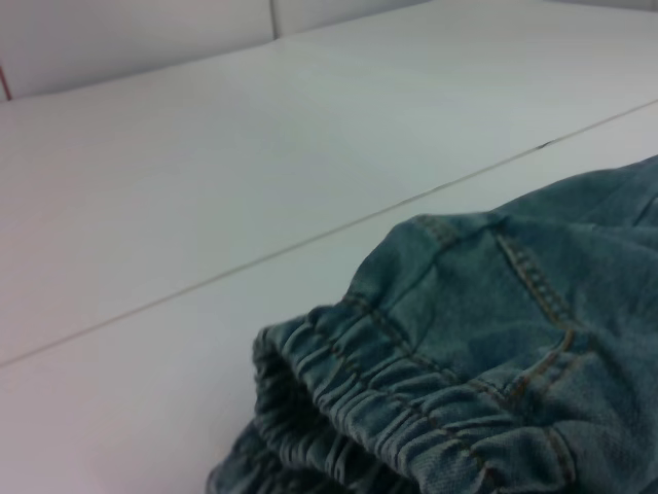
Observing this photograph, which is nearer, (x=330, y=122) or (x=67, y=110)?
(x=330, y=122)

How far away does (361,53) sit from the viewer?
0.835 meters

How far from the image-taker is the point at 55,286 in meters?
0.394

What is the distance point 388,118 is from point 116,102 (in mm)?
341

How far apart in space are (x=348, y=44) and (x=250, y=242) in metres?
0.554

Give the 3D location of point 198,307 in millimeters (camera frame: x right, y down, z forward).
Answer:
(-70, 33, 358)

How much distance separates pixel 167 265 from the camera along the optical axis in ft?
1.321

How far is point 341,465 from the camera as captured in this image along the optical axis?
0.748 ft

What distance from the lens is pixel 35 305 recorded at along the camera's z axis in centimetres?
37.8

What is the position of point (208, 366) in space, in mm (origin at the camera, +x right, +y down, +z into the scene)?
(-57, 58, 313)

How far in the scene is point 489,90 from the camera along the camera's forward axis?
0.645 m

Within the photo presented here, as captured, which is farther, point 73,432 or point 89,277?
point 89,277

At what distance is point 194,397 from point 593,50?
64.5 centimetres

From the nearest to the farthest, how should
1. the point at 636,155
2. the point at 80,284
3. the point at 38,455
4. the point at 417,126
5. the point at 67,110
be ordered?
the point at 38,455, the point at 80,284, the point at 636,155, the point at 417,126, the point at 67,110

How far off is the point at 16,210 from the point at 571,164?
1.412 ft

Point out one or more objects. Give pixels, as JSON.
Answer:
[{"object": "waist band", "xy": [359, 391]}]

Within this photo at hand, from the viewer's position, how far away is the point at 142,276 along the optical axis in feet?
1.294

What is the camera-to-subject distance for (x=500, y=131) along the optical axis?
543mm
